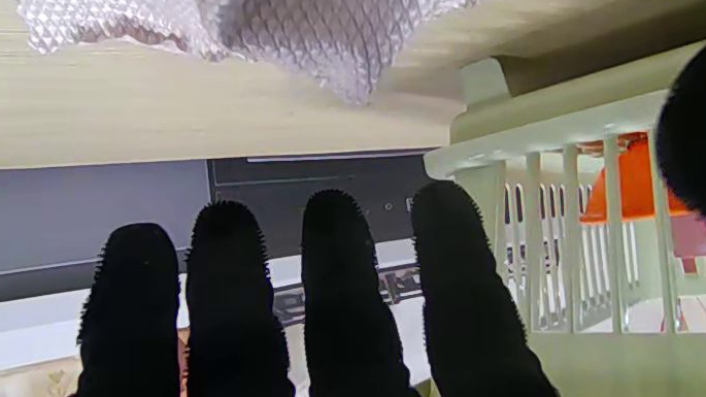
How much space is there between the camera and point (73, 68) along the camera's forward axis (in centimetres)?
25.8

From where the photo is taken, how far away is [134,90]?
0.295 metres

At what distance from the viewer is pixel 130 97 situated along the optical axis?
30.6 cm

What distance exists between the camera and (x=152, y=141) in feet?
1.303

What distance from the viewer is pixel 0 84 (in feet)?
0.868

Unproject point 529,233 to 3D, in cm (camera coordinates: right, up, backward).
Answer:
(9.5, -1.9, -30.7)

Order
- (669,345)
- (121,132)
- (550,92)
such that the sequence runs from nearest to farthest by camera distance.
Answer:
(669,345) < (550,92) < (121,132)

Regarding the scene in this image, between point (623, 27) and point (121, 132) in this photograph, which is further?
point (121, 132)

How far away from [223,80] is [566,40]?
183 millimetres

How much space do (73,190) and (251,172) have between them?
0.539ft

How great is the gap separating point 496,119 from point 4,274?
440mm

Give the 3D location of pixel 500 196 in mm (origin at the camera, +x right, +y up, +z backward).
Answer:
(81, 2, -310)

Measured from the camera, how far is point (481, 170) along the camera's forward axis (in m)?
0.317

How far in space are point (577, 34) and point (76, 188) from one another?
441 millimetres

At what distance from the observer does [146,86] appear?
0.953ft

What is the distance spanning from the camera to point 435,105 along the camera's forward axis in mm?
392

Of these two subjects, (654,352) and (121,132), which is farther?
(121,132)

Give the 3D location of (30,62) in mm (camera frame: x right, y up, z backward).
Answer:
(-143, 60, -244)

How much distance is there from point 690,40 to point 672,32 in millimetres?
23

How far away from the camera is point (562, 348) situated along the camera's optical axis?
26.2 cm

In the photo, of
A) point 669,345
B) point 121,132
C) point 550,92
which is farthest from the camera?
point 121,132

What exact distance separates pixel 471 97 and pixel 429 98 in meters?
0.033
